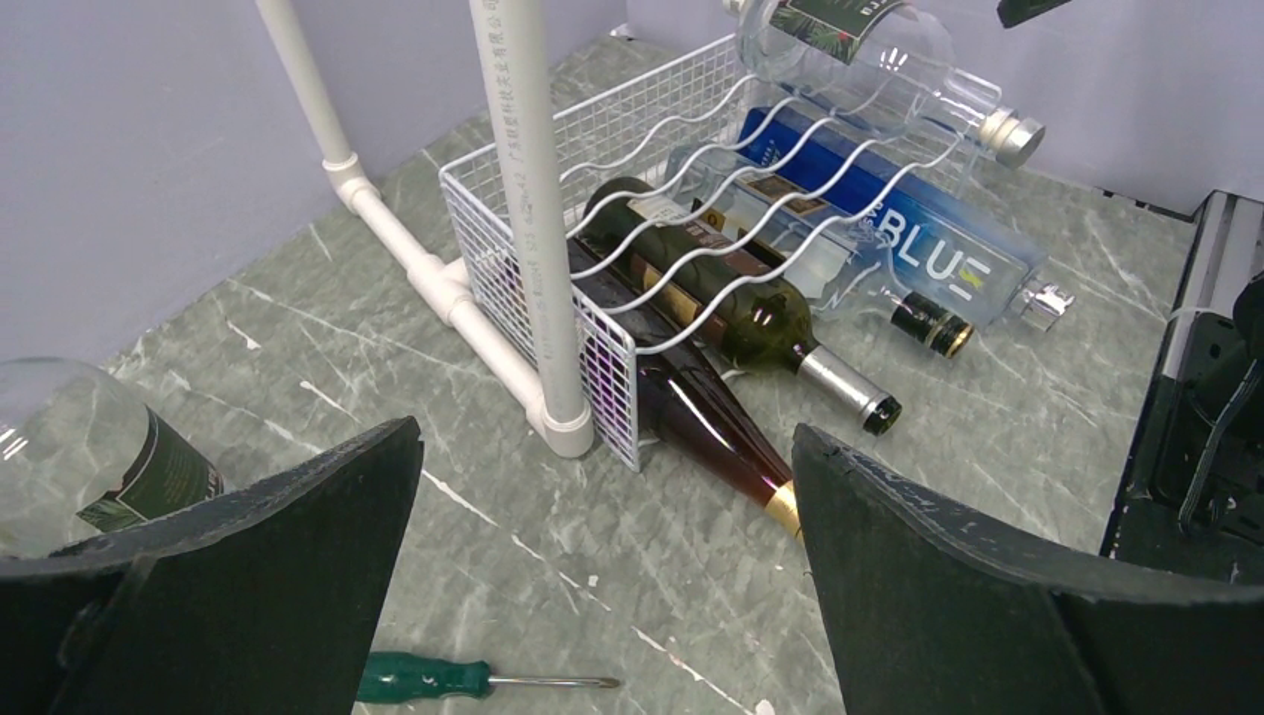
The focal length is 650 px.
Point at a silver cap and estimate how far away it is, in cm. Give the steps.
Pixel: (1011, 134)
Endpoints: (988, 116), (1032, 154)
Apparent size = √((1032 − 988)² + (154 − 116)²) = 58 px
Actual size ≈ 3.9 cm
Distance from the camera = focal length × actual size / apparent size = 650 × 3.9 / 58 = 43.7 cm
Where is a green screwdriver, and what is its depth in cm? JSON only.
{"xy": [401, 678], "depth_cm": 35.5}
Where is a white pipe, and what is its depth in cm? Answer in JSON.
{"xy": [546, 227], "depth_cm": 29.8}
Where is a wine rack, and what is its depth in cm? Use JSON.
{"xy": [681, 105], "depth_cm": 54.0}
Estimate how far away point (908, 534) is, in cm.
8.6
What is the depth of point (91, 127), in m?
0.466
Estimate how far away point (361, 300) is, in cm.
56.7
